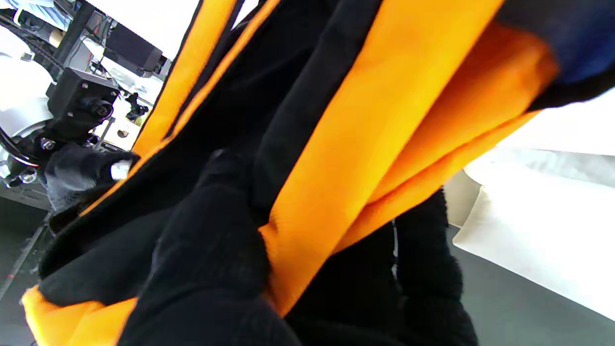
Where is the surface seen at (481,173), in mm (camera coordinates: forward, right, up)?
(586, 377, -1)

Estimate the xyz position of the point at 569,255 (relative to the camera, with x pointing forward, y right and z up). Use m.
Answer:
(0.448, 0.443, -0.139)

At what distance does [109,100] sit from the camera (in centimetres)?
23.7

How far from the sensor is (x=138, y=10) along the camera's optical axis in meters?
0.584

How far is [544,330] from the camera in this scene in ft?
1.389

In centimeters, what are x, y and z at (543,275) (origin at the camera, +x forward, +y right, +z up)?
(45.9, 41.0, -17.7)

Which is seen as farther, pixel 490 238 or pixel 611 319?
pixel 490 238

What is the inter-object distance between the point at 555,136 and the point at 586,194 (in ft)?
0.771

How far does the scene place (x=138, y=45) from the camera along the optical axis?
0.993 m

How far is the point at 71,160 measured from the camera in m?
0.196

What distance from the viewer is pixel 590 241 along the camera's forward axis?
43.8 cm

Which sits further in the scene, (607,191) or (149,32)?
(149,32)

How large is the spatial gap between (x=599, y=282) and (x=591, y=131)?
0.958ft

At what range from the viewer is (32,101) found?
0.217 metres

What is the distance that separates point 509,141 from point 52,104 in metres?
0.518

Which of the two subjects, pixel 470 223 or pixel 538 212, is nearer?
pixel 538 212

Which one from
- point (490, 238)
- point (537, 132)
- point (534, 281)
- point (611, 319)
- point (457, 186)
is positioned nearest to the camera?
point (537, 132)

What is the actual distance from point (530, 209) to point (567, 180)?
0.075 meters

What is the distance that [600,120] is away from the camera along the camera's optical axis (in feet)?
0.877

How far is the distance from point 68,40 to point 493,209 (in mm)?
1325

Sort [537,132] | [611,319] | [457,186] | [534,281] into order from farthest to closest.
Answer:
1. [457,186]
2. [534,281]
3. [611,319]
4. [537,132]

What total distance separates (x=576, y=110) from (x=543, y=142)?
81 millimetres

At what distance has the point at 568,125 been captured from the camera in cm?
29.4
